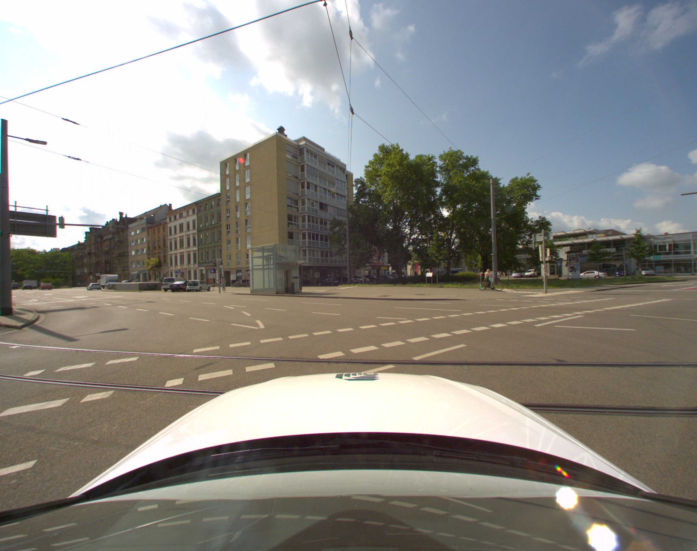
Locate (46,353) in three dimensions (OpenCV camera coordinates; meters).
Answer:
(-7.00, 1.78, 5.95)

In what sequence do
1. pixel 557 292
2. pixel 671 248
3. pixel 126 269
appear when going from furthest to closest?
1. pixel 126 269
2. pixel 671 248
3. pixel 557 292

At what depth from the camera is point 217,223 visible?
49.1m

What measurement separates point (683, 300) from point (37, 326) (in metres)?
26.7

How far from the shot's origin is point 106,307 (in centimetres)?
1609

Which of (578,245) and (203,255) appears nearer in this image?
(203,255)

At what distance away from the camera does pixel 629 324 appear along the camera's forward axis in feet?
22.1

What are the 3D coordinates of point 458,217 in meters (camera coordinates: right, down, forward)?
(13.52, -7.16, 33.68)

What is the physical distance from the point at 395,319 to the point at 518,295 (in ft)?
43.6

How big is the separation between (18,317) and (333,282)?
30164 mm

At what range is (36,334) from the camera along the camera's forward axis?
8411 mm

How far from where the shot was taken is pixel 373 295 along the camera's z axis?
18226mm

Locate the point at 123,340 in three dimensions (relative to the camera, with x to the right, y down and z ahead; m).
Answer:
(-6.24, 1.77, 7.07)

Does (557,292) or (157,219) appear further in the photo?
(157,219)

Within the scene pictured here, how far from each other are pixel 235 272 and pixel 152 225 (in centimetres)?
4261

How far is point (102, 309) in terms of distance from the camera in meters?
15.0

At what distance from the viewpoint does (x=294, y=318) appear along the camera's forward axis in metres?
9.27

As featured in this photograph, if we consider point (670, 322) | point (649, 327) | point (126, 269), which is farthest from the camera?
point (126, 269)

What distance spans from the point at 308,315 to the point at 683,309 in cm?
1299

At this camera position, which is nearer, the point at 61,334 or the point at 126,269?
the point at 61,334

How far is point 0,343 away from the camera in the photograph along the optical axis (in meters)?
7.27

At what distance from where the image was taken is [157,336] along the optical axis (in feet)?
23.9

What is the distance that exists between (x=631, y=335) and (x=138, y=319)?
1563 cm
